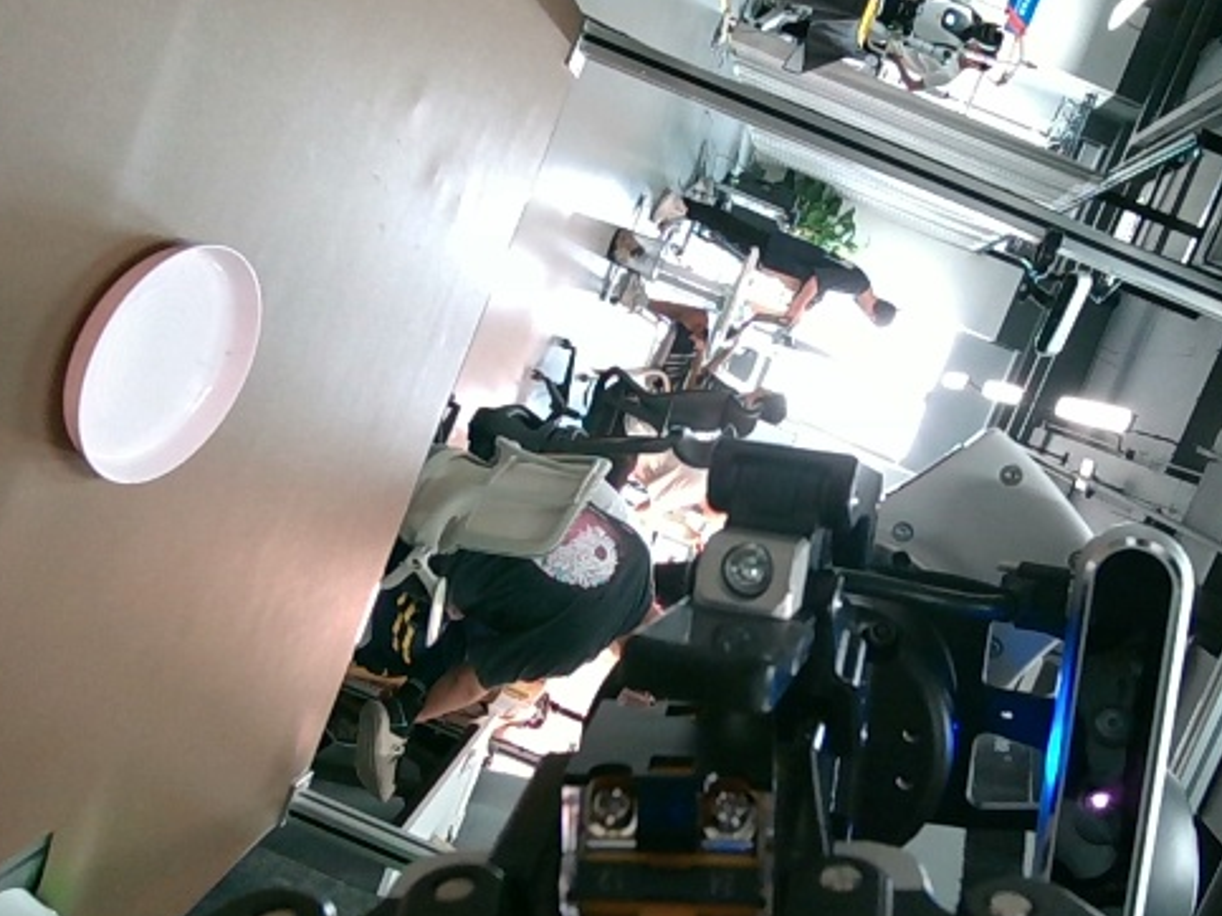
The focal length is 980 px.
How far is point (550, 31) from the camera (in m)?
1.25
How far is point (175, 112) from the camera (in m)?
0.64
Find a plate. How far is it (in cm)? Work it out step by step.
Position in the image: (165, 347)
Endpoints: (102, 477), (218, 246)
Apparent size = sqrt((218 - 102)**2 + (477 - 246)**2) = 258 px
Actual size ~ 18.6 cm
Distance from the camera = focal length * actual size / apparent size = 980 * 18.6 / 258 = 70.7 cm
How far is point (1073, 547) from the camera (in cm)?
29.7
